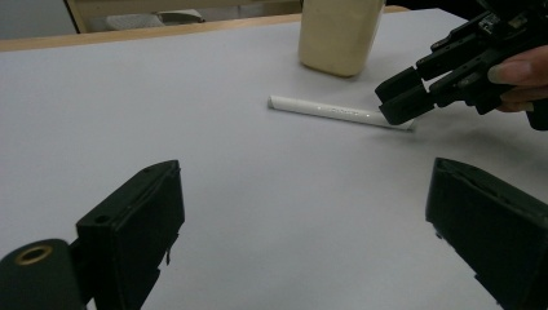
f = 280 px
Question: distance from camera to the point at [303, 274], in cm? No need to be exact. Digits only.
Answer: 17

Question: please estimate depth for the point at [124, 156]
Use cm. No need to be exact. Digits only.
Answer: 23

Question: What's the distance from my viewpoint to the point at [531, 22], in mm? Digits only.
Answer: 195

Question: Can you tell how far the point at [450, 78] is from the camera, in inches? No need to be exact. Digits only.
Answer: 9

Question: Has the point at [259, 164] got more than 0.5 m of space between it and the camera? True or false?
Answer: False

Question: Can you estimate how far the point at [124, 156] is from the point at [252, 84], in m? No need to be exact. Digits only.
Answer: 0.16

